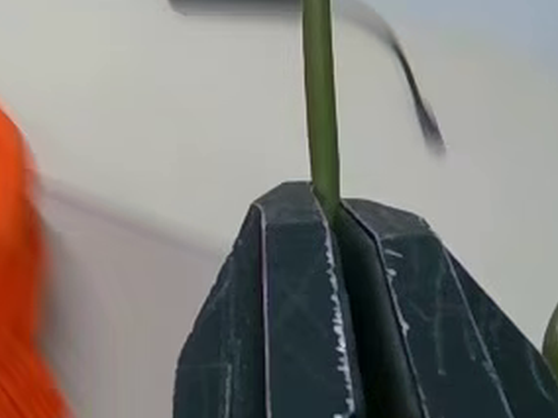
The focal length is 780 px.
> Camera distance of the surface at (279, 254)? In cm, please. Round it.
About 7 centimeters.
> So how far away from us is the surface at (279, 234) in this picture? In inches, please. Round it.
About 3 inches.
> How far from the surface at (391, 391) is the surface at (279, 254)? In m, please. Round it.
About 0.02 meters.
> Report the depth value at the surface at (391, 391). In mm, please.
About 64 millimeters.
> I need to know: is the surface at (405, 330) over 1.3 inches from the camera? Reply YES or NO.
YES.
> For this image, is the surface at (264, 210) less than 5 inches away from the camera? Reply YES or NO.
YES.
